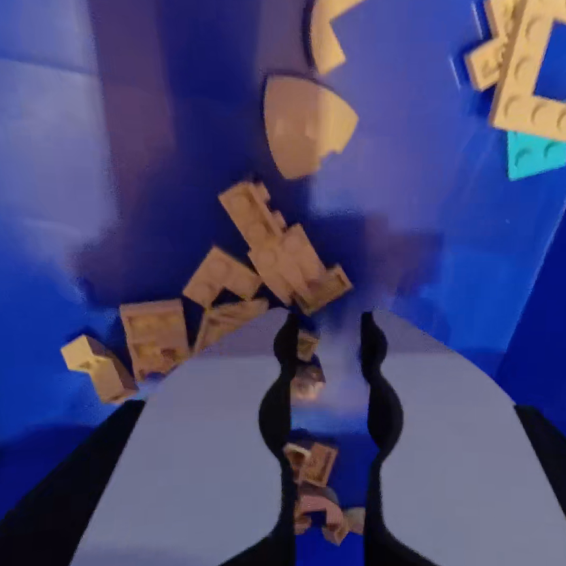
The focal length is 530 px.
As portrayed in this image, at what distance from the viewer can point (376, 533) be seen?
0.067 metres

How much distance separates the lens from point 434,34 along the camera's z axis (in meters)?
0.127

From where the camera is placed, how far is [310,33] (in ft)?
0.407

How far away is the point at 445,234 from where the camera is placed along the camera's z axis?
14.7 centimetres

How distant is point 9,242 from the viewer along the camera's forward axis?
5.41 inches

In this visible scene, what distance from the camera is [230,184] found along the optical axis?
0.447 ft

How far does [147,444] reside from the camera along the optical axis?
8.5 centimetres

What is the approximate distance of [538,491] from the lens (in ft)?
0.234

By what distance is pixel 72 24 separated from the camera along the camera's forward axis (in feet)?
0.396
